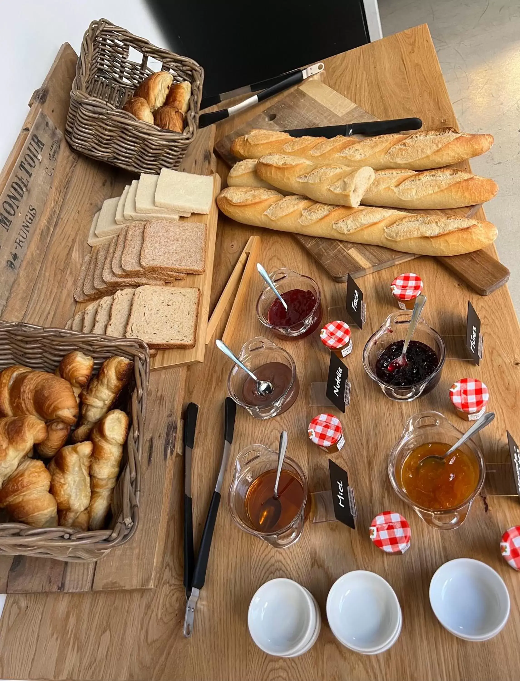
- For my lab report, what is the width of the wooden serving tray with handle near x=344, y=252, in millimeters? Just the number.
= 252
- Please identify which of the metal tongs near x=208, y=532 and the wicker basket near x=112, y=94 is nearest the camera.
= metal tongs
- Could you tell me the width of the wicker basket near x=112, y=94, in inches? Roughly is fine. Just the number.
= 9
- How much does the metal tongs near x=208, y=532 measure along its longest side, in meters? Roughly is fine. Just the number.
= 0.29
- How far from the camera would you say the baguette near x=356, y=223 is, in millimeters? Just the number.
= 1018
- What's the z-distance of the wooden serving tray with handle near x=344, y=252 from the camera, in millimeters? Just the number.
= 1035
